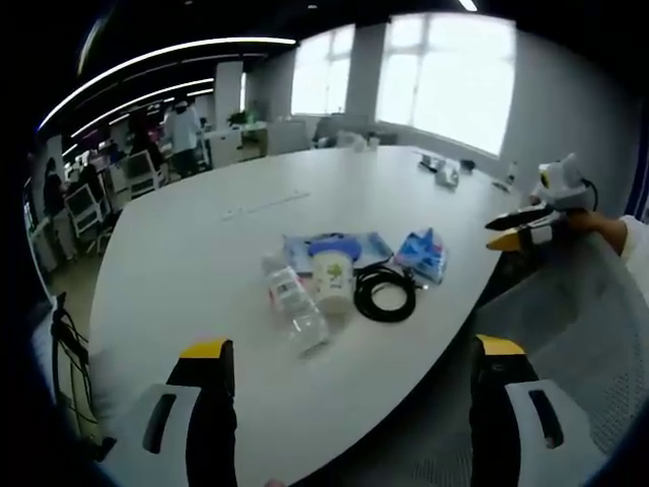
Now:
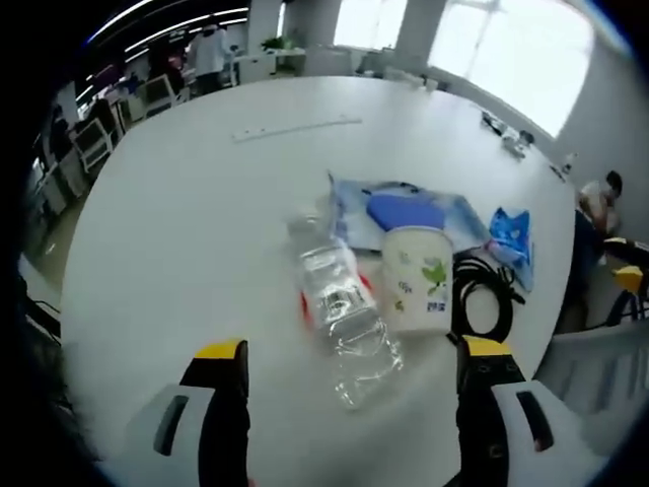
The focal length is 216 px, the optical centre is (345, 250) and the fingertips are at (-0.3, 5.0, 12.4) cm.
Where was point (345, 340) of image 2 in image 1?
[296, 319]
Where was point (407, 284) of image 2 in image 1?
[320, 279]
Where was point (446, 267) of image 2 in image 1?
[343, 268]
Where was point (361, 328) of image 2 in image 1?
[302, 310]
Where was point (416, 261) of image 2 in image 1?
[324, 267]
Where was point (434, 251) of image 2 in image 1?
[335, 260]
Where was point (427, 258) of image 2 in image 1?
[329, 264]
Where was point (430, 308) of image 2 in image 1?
[332, 287]
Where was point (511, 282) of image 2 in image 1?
[412, 276]
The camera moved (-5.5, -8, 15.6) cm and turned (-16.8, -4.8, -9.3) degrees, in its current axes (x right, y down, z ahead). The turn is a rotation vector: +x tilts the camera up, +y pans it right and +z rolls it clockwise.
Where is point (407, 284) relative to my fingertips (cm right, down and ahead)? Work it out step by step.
Same point in image 1: (320, 279)
Lens distortion: small
With the camera's turn undone = (320, 279) rotated by (16.8, 4.8, 9.3) degrees = (339, 212)
Shift in y = 212 − 284 = -72 px
Pixels from centre = 212 − 250 = -38 px
Depth = (focal length × move down − pixels from centre × move ahead) / shift = (216 × (-8) − (-38) × 15.6) / (-72) = (-1728 − (-592.8)) / (-72) = -1135.2 / (-72) = 15.8 cm
Right of the camera ≈ 4.7 cm
Down from the camera ≈ 2.6 cm
Offset = (right, down, depth) − fingertips = (4.7, 2.6, 15.8) − (-0.3, 5.0, 12.4) = (5.0, -2.4, 3.4) cm
Is that point where the fingertips would close? no
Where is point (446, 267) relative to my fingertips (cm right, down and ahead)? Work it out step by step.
Same point in image 1: (343, 268)
Lens distortion: too large to triangulate
Depth ≈ 16.0 cm
Right of the camera ≈ 8.2 cm
Down from the camera ≈ 1.3 cm
Offset = (right, down, depth) − fingertips = (8.2, 1.3, 16.0) − (-0.3, 5.0, 12.4) = (8.5, -3.7, 3.6) cm
Is that point where the fingertips would close? no
